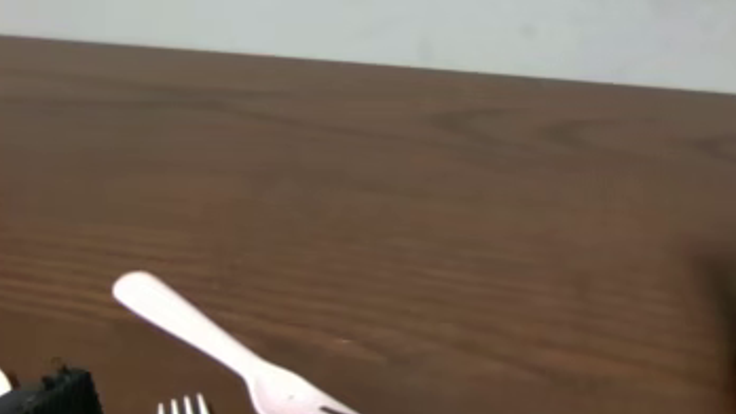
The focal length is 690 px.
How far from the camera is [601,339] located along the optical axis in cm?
34.1

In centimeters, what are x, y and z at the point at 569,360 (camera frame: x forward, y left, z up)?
(32.9, -9.8, -7.3)

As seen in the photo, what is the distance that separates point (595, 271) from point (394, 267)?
114 mm

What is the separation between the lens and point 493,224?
1.379 feet

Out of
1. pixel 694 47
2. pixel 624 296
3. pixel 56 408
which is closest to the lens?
pixel 56 408

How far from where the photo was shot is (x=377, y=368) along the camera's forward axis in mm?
327

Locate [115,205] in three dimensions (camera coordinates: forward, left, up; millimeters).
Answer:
(437, 155, 1)

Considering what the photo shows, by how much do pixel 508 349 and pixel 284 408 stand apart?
0.110 meters

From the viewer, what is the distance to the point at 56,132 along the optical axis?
517mm

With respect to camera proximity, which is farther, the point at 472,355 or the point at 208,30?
the point at 208,30

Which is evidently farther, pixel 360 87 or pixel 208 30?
pixel 208 30

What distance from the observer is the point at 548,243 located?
1.325 ft

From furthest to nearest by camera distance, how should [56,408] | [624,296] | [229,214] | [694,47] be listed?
[694,47] → [229,214] → [624,296] → [56,408]

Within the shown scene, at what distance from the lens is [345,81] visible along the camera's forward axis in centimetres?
58.9

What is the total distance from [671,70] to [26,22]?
0.596 m

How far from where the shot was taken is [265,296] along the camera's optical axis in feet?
1.208

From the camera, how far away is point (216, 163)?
1.575 feet

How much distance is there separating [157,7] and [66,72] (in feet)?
0.322

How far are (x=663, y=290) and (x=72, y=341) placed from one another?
30.5 centimetres

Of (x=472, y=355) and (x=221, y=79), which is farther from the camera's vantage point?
(x=221, y=79)

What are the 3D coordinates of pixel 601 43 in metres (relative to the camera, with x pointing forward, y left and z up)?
(0.571, -0.202, 0.141)

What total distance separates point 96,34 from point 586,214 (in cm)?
48.5

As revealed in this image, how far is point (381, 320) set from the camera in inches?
13.93
